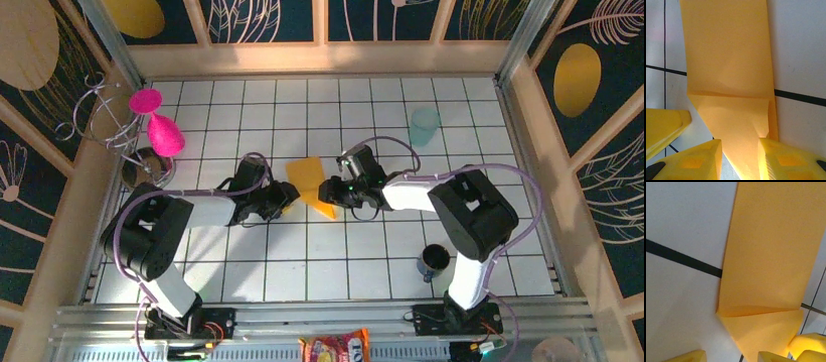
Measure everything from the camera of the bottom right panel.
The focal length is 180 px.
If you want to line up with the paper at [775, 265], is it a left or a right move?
Right
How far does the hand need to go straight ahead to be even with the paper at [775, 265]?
4.6 centimetres
